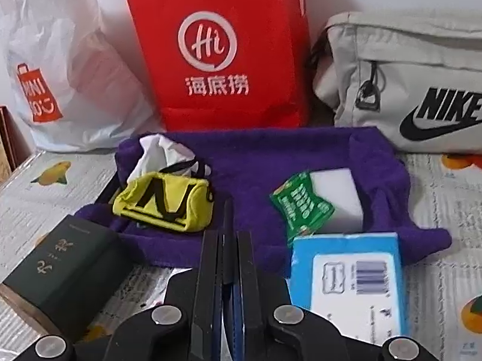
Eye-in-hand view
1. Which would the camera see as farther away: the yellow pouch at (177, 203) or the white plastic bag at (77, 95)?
The white plastic bag is the farther one.
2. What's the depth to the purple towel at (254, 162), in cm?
49.7 cm, roughly.
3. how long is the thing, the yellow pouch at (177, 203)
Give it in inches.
Probably 4.4 in.
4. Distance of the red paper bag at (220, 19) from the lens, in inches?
It's about 18.3 in away.
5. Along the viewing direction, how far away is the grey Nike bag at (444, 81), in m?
I'd estimate 0.396 m.
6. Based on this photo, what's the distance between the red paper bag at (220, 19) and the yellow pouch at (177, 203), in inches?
The distance is about 9.5 in.
